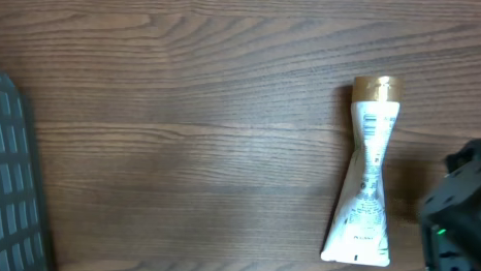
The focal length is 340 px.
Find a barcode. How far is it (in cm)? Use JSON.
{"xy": [370, 118], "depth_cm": 33.7}
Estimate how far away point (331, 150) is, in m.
0.393
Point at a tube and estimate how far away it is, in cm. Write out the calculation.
Position in the image: (355, 243)
Endpoints: (355, 262), (373, 77)
Size in pixels = sqrt((373 - 355)^2 + (262 - 77)^2) = 186 px
Real size ≈ 20.3 cm
Depth = focal length * real size / size in pixels = 340 * 20.3 / 186 = 37.1 cm
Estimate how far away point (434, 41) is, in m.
0.384
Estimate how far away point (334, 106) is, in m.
0.389
